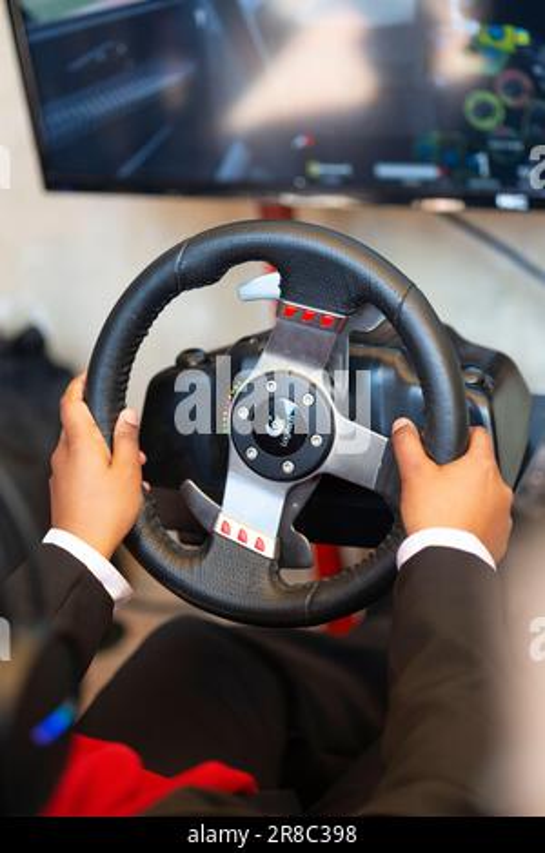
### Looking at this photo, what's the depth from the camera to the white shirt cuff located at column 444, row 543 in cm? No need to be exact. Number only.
104

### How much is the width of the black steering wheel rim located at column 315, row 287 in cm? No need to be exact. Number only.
28

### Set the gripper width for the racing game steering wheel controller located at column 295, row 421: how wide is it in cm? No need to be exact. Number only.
28

